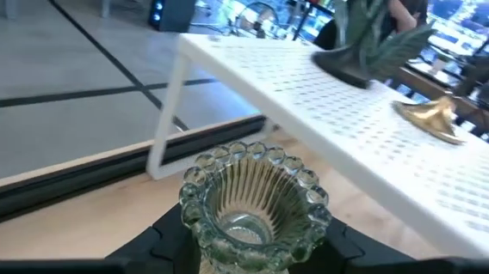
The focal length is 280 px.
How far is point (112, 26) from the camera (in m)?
3.11
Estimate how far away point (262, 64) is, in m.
0.23
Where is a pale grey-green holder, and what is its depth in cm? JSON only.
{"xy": [250, 210], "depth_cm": 9.8}
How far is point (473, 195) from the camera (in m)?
0.17
